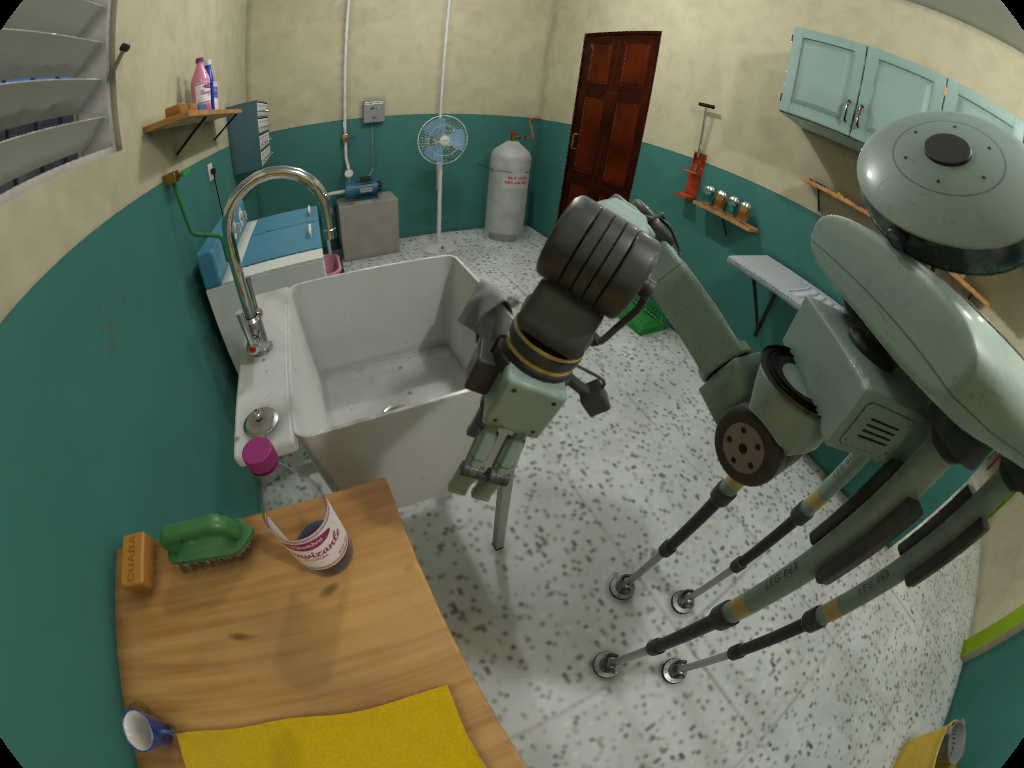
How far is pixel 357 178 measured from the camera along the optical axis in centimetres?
273.0

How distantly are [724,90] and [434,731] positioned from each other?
9.195 ft

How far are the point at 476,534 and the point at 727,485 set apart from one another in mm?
926

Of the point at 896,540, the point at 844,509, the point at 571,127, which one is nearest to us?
the point at 844,509

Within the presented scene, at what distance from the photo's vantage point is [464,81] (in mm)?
2536

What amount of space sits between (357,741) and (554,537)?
1.129 metres

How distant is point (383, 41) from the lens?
6.529 feet

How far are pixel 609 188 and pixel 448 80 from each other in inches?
67.48

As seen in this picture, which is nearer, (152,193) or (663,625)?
(152,193)

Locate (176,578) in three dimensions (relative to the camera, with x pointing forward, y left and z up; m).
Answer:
(0.350, 0.509, -0.295)

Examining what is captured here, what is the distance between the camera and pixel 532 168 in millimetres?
3442

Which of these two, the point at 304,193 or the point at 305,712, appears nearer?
the point at 305,712

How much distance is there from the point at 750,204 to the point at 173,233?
2.647 metres

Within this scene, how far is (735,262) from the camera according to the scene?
58.64 inches

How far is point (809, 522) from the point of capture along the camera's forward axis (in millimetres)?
1389

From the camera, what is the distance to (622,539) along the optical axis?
133.6cm

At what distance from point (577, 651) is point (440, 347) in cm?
111.9

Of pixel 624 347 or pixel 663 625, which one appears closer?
pixel 663 625

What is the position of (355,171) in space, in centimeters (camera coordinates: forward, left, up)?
(267.9, 134.8, 183.0)

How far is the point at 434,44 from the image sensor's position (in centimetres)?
218.2

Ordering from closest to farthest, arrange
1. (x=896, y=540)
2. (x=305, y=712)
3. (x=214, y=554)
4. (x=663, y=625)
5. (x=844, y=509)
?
(x=305, y=712) → (x=844, y=509) → (x=214, y=554) → (x=663, y=625) → (x=896, y=540)

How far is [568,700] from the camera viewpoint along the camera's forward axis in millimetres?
875

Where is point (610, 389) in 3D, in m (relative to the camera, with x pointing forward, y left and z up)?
(1.984, -0.533, -0.030)
